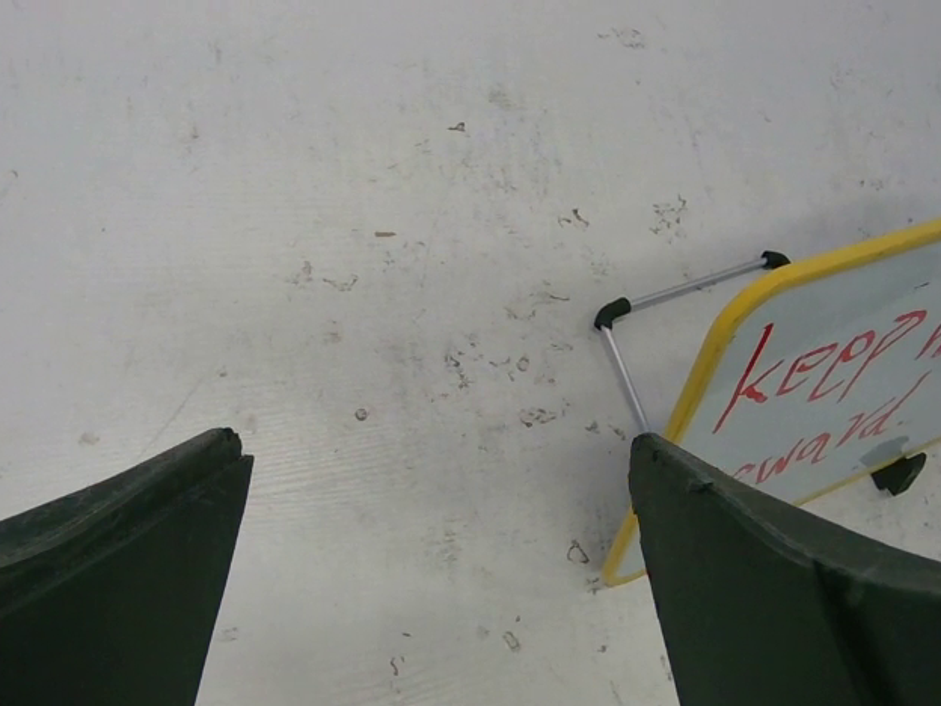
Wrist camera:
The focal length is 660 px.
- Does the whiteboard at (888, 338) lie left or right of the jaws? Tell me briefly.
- Right for the whiteboard at (888, 338).
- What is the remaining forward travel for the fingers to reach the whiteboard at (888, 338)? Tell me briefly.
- About 9.0 cm, forward only.
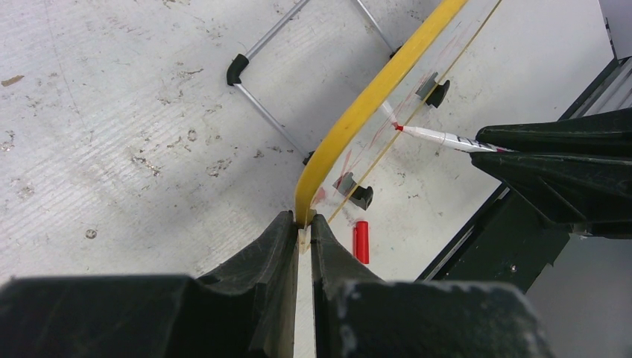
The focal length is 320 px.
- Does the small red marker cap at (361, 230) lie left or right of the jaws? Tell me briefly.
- Right for the small red marker cap at (361, 230).
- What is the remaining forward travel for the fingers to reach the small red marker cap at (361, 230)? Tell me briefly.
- About 8.3 cm, forward only.
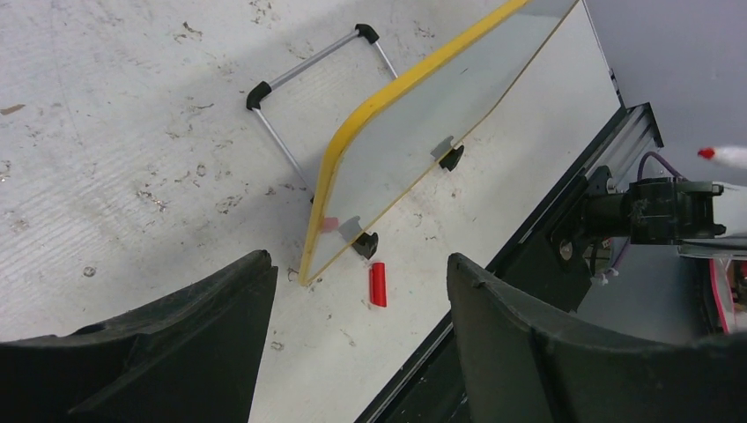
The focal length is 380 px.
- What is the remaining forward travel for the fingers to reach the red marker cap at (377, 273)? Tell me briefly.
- About 10.5 cm, forward only.
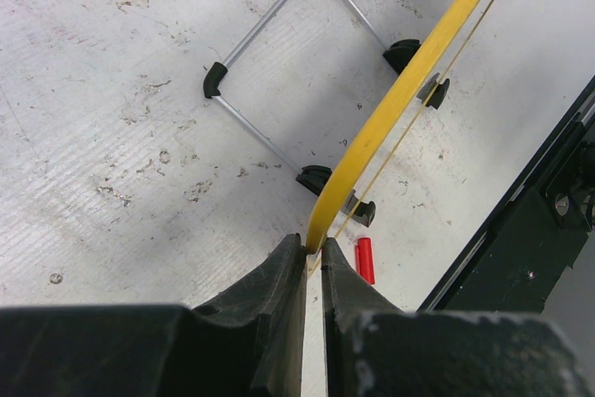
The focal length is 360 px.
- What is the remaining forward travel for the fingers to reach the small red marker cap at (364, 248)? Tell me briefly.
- About 8.9 cm, forward only.
